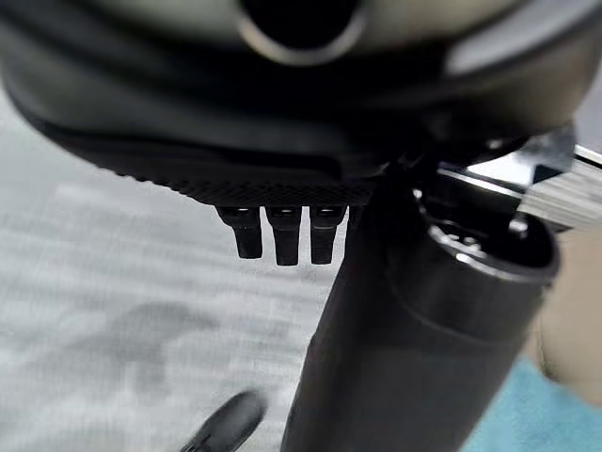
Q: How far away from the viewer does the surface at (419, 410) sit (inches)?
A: 2.6 inches.
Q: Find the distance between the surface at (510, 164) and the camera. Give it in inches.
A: 2.4 inches.
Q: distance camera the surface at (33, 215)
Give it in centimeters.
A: 54.1 centimeters.
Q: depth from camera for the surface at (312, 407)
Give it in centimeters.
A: 8.4 centimeters.
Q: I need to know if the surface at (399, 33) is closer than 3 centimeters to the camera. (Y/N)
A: N.
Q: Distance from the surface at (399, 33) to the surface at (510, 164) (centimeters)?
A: 3.6 centimeters.
